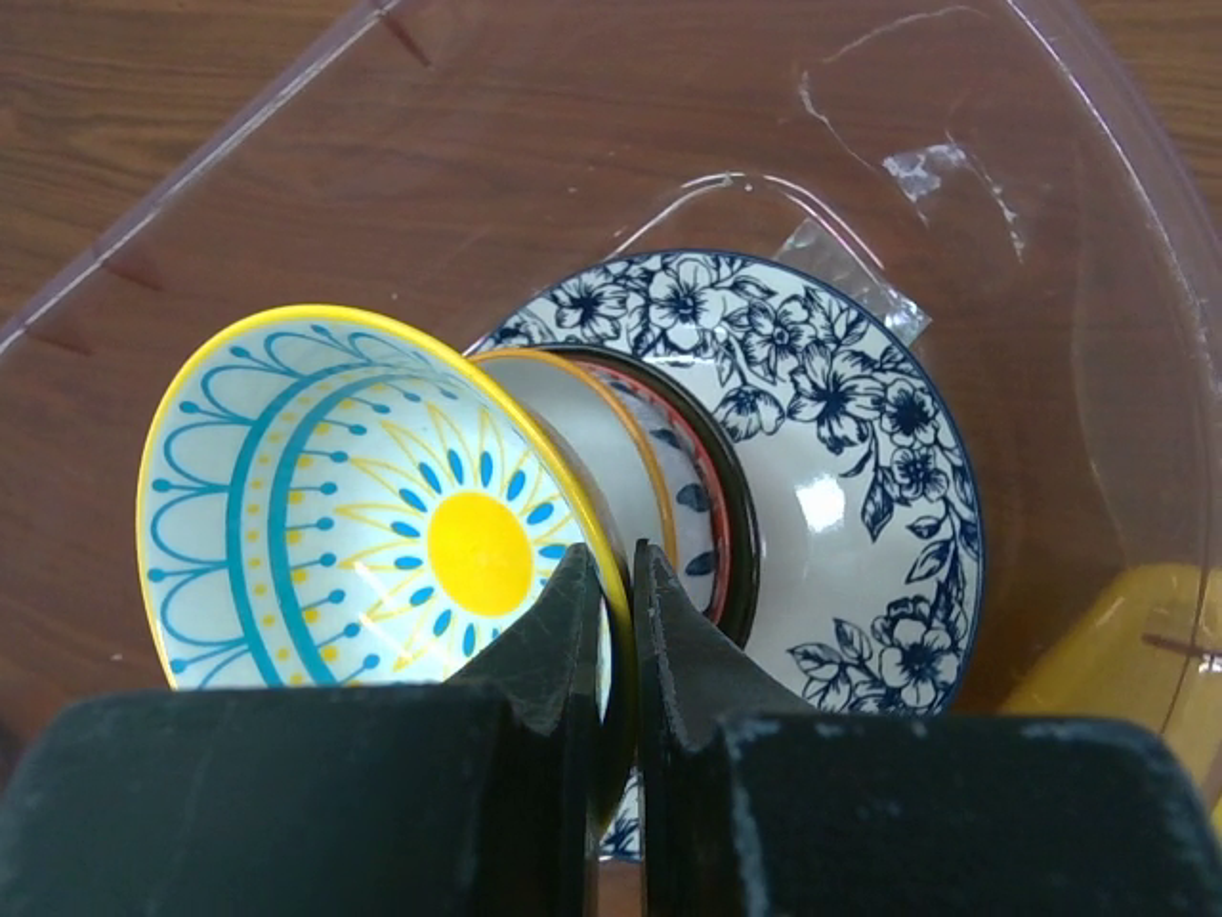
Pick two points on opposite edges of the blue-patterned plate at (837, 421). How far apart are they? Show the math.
Physical size ≈ 18.3 cm
Edge pixels: (614, 260), (966, 660)
Size in the image = √((966 - 614)² + (660 - 260)²) = 533 px
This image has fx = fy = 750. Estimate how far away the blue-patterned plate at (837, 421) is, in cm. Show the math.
Distance from the camera = focal length × physical size / size in the image = 750 × 18.3 / 533 = 25.8 cm
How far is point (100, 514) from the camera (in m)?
0.47
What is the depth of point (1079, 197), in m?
0.31
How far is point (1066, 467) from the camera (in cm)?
30.1
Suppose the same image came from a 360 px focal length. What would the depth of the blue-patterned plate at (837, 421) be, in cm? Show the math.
Distance from the camera = focal length × physical size / size in the image = 360 × 18.3 / 533 = 12.4 cm
